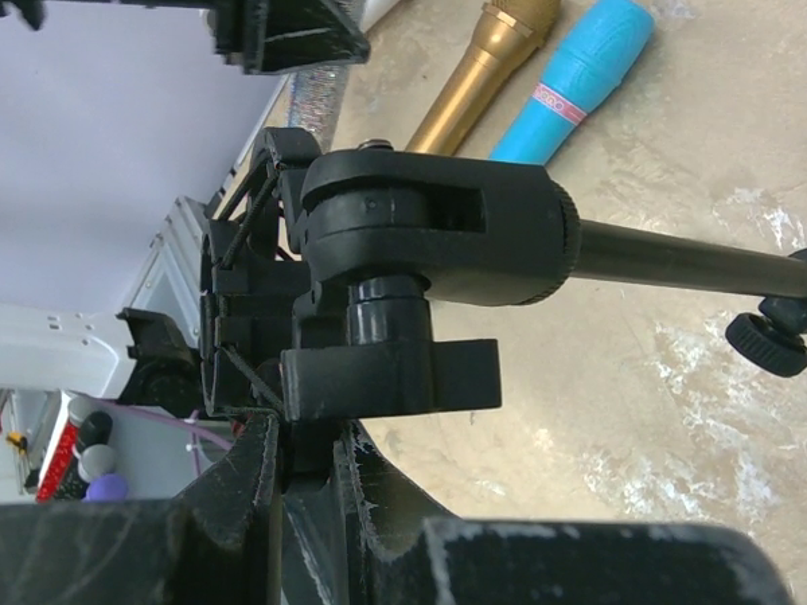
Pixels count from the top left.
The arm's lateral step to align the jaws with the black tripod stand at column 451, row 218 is 29 millimetres to the right.
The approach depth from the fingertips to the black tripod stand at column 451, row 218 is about 13 millimetres.
